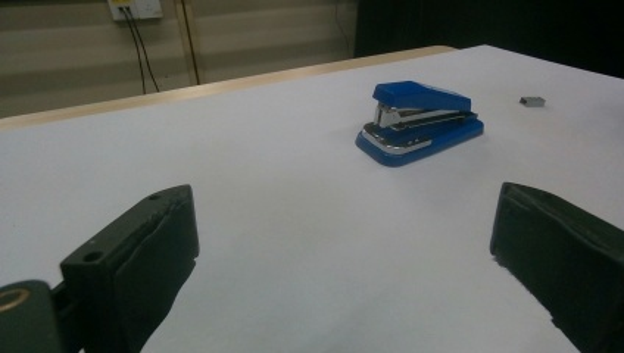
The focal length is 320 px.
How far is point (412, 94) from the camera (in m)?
0.27
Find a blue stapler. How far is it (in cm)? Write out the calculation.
Location: (426, 121)
Edges: (358, 136), (466, 97)
Apparent span = sqrt((466 - 358)^2 + (136 - 97)^2) = 115 px
Physical span: about 11.2 cm
Depth = focal length * physical span / apparent span = 320 * 11.2 / 115 = 31.2 cm
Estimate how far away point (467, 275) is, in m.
0.19
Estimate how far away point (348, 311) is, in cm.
16.9
